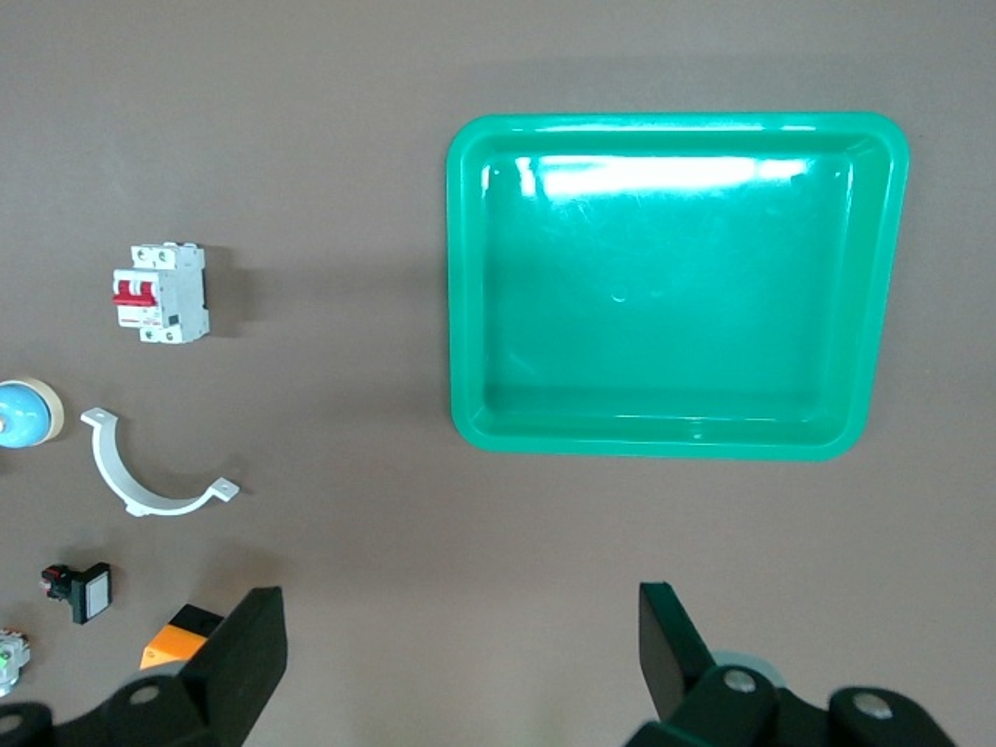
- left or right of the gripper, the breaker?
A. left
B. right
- A
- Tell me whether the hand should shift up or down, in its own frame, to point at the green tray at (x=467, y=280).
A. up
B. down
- A
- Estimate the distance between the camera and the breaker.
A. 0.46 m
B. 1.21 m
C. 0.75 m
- A
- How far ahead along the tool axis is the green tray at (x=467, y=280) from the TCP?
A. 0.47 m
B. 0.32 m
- B
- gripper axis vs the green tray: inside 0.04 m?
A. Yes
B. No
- B
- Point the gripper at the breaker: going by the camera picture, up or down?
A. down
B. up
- B
